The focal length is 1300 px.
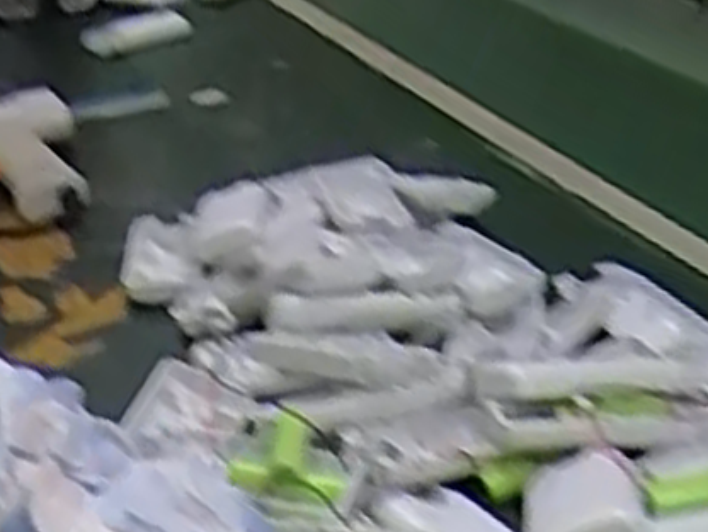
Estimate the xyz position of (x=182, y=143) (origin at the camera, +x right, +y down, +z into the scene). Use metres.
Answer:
(-0.126, -0.090, 0.962)

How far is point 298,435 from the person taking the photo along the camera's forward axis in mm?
528

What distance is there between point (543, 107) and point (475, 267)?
0.59 meters

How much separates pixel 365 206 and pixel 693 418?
0.25 m

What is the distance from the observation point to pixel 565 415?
1.746 ft

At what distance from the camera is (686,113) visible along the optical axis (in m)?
1.03

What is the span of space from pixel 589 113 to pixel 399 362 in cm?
65.9

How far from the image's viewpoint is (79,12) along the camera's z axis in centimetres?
120.1

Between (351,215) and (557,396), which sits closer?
(557,396)

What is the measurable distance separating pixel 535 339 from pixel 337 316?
0.349 ft

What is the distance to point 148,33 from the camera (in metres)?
1.14

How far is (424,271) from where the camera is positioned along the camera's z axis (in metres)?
0.64

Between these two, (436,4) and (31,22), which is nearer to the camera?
(31,22)

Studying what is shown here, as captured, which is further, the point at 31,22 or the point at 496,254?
the point at 31,22

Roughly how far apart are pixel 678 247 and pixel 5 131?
1.479 ft

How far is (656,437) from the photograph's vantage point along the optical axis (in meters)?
0.55

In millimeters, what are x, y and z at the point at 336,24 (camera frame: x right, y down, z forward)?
(-16, -204, 1113)

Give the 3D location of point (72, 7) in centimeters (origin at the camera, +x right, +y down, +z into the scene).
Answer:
(-26.3, -24.1, 121.4)

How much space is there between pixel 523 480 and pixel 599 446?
3.4 cm

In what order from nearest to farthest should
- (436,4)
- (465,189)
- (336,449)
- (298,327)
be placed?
1. (336,449)
2. (298,327)
3. (465,189)
4. (436,4)

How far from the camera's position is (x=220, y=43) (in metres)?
1.09

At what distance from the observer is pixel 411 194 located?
0.76 m

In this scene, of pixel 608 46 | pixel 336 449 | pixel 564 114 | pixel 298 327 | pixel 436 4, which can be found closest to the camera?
pixel 336 449
